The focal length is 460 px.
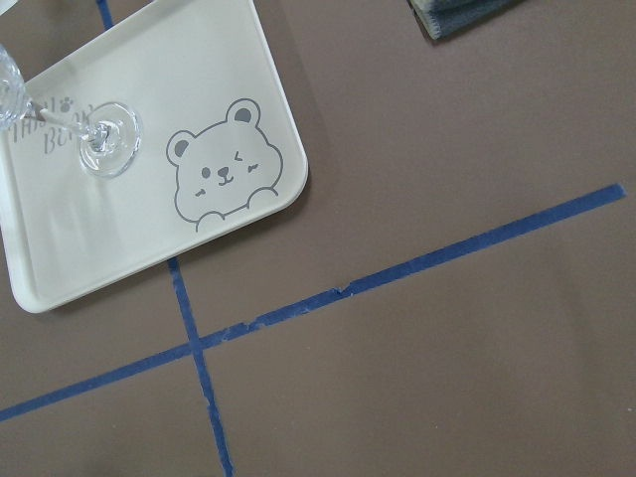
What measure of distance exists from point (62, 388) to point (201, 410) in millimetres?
146

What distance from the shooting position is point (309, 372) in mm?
338

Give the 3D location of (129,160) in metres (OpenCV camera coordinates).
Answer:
(-0.169, -0.068, 0.410)

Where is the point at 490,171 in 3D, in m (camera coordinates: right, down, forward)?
(0.116, -0.044, 0.311)

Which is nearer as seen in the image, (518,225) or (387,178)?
(518,225)

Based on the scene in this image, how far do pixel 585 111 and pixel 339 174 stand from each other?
16.8cm

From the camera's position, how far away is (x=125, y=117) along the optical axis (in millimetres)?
414

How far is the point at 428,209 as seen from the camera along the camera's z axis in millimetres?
322

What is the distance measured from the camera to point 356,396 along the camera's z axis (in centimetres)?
32.6

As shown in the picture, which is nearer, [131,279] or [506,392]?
[506,392]

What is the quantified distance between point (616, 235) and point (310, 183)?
0.678 feet

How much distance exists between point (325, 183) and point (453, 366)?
0.520 feet

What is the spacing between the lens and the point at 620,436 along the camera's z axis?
0.272 meters

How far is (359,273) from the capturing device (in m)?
0.333

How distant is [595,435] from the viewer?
0.276 meters

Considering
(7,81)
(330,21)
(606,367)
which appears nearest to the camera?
(606,367)

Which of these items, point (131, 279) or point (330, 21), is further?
point (131, 279)

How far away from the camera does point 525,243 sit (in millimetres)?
299

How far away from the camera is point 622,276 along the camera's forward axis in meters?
0.280

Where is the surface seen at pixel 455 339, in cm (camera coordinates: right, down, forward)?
(9.1, 6.9, 30.8)

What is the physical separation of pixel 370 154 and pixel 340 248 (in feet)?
0.240

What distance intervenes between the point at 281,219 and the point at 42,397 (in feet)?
0.928

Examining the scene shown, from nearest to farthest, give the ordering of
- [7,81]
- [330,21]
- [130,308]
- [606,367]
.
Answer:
[606,367] < [7,81] < [330,21] < [130,308]
